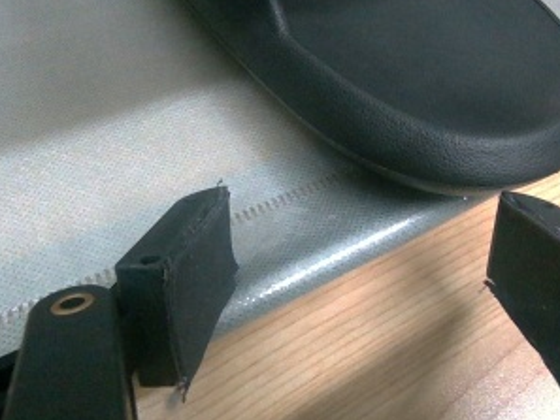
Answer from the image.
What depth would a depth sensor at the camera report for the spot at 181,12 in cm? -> 16.9
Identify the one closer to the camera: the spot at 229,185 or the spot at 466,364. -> spot at 466,364
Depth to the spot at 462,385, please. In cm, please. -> 9.6
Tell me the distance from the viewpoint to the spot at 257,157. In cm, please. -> 12.8
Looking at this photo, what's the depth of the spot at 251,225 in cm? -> 11.5
